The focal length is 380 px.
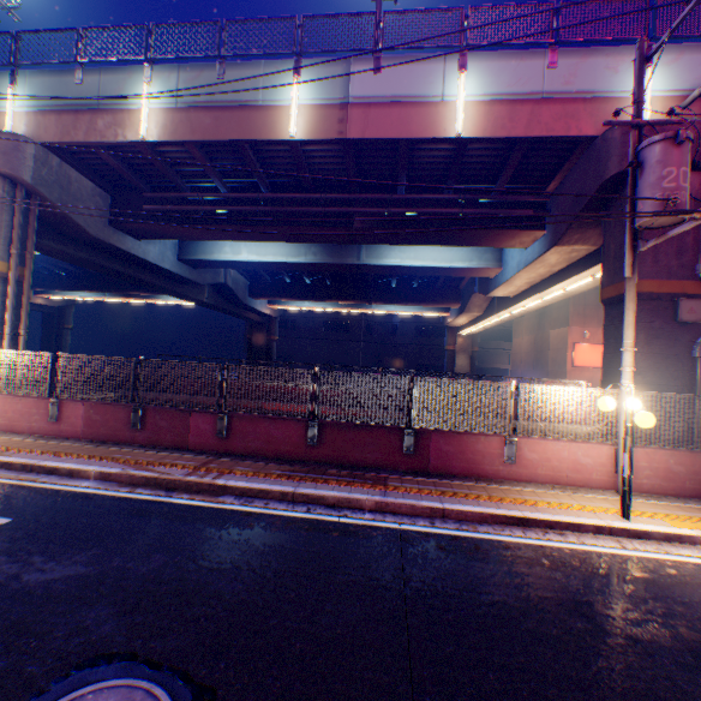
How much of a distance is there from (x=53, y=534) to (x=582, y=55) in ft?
54.2

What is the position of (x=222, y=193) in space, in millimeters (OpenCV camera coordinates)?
(-5190, -6323, 15404)

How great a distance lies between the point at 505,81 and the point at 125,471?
46.8 feet

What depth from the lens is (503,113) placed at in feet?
37.5

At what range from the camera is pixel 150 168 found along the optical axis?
14545mm

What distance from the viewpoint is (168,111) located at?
12.4 meters

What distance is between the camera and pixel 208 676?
123 inches

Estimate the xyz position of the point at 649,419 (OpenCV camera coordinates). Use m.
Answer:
(4.98, 1.15, 6.57)

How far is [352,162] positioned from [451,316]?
2377cm

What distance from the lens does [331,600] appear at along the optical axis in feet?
14.0

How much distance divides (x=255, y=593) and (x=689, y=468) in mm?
9410

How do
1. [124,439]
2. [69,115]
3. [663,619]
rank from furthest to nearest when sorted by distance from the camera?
[69,115] → [124,439] → [663,619]

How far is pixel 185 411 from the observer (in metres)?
9.65

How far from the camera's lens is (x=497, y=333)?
170 ft

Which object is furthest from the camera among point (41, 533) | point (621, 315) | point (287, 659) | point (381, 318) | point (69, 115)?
point (381, 318)

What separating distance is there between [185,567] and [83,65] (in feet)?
53.6

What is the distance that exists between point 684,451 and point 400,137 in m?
10.8

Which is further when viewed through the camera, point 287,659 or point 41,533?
point 41,533

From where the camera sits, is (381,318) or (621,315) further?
(381,318)

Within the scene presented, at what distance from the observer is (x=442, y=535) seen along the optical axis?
6207mm

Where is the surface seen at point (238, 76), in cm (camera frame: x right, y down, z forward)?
(-360, -875, 1221)

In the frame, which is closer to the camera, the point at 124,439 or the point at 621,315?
the point at 124,439

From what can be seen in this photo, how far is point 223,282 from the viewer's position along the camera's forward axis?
1097 inches
